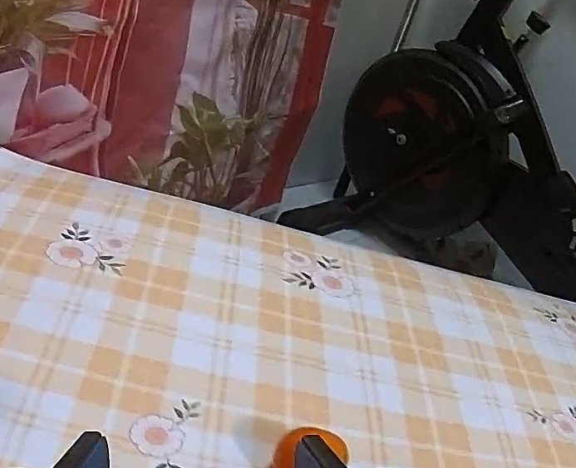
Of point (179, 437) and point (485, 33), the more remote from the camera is point (485, 33).
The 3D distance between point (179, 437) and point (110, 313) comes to eleven centimetres.
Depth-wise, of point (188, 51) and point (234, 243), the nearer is point (234, 243).
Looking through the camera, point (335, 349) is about forty-four centimetres away.
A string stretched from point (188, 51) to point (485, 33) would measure eighty-two centimetres.
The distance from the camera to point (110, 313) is forty centimetres.
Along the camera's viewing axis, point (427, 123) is one hundred forty-seven centimetres out.
